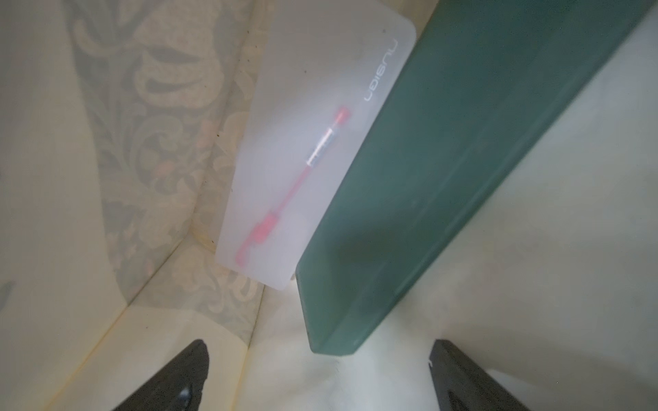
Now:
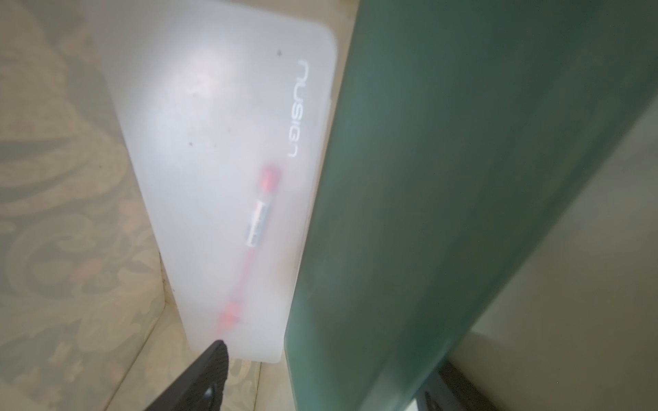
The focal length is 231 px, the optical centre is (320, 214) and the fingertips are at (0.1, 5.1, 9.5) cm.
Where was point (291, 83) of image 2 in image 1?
[383, 51]
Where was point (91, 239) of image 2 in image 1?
[176, 143]
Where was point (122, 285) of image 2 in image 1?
[176, 194]
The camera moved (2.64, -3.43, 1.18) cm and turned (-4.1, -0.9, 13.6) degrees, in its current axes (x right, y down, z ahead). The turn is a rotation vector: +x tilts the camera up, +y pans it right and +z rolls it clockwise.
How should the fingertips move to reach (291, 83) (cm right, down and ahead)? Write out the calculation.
Same point in image 1: (383, 51)
Lens distortion: small
Without the rotation = (383, 51) rotated by (4.1, 0.9, -13.6) degrees = (346, 13)
Parallax in y = 13 - 83 = -70 px
Pixels from centre = 13 - 214 = -201 px
Depth = (focal length * move down - pixels from centre * move ahead) / parallax = (231 * (-3.43) - (-201) * 1.18) / (-70) = (-792.33 - (-237.18)) / (-70) = -555.15 / (-70) = 7.9 cm
Right of the camera ~ -1.0 cm
Down from the camera ~ -4.2 cm
From the fingertips = (right, down, depth) - fingertips = (-1.0, -4.2, 7.9) - (0.1, 5.1, 9.5) = (-1.1, -9.3, -1.6) cm
Would closing now pinch that exact spot? no
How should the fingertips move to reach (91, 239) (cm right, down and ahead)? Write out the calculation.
Same point in image 1: (176, 143)
Lens distortion: small, but non-square pixels can throw off triangulation
Depth ~ 12.5 cm
Right of the camera ~ -12.5 cm
Down from the camera ~ 1.2 cm
From the fingertips = (right, down, depth) - fingertips = (-12.5, 1.2, 12.5) - (0.1, 5.1, 9.5) = (-12.6, -3.9, 3.0) cm
Would closing now pinch that exact spot? no
